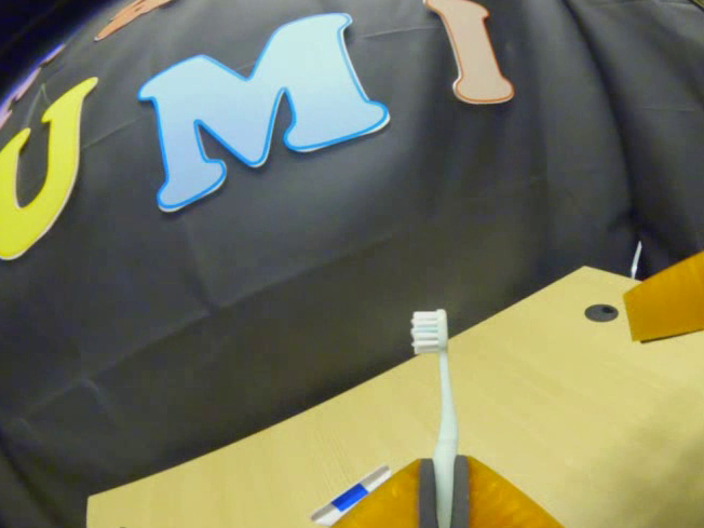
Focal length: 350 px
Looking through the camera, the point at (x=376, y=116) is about twenty-three inches away.
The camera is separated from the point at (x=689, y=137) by eighteen inches.
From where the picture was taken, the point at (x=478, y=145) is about twenty-four inches away.
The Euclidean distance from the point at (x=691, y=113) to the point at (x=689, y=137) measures three inches.
